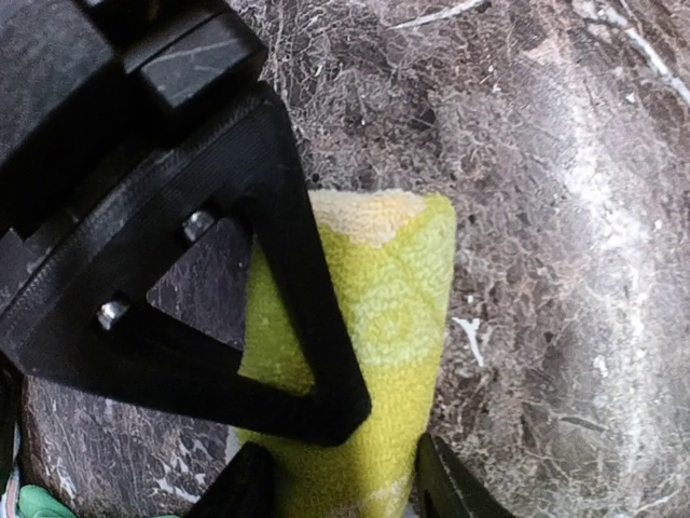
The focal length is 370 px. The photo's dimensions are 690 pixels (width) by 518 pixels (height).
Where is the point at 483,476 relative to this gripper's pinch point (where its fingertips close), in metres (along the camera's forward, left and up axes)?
(0.011, -0.047, -0.019)

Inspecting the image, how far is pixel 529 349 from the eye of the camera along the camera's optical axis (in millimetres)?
104

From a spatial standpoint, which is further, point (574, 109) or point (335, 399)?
point (574, 109)

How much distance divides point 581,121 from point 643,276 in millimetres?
57

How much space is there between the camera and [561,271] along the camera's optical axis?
103 mm

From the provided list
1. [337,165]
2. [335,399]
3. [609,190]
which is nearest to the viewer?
[335,399]

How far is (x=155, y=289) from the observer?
0.533ft

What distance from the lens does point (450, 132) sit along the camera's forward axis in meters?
0.120

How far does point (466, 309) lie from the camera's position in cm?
11.3

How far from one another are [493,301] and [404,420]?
0.157ft

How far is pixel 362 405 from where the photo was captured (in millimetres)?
82

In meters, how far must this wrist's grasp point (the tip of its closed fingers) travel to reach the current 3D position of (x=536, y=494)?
0.071

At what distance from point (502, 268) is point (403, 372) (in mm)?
50

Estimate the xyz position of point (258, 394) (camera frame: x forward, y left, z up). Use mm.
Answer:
(69, 15, -27)

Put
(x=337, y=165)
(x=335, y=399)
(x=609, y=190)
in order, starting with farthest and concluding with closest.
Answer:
(x=337, y=165), (x=609, y=190), (x=335, y=399)

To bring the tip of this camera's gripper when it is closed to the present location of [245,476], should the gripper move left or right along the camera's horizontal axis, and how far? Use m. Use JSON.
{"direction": "left", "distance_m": 0.023}

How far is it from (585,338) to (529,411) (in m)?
0.030

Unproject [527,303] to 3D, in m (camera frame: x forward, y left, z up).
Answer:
(0.106, -0.061, -0.014)

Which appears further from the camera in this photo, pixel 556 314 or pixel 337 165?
pixel 337 165

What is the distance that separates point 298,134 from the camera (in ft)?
0.468

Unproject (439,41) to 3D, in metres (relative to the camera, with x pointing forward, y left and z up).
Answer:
(0.125, -0.041, 0.086)

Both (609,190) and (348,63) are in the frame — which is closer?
(609,190)

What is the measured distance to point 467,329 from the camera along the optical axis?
11.2cm

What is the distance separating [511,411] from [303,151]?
0.121 metres

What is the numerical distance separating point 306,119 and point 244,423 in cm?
11.6

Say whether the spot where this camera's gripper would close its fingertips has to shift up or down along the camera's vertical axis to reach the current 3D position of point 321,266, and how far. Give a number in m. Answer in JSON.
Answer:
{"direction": "up", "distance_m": 0.053}

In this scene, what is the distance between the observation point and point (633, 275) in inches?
3.67
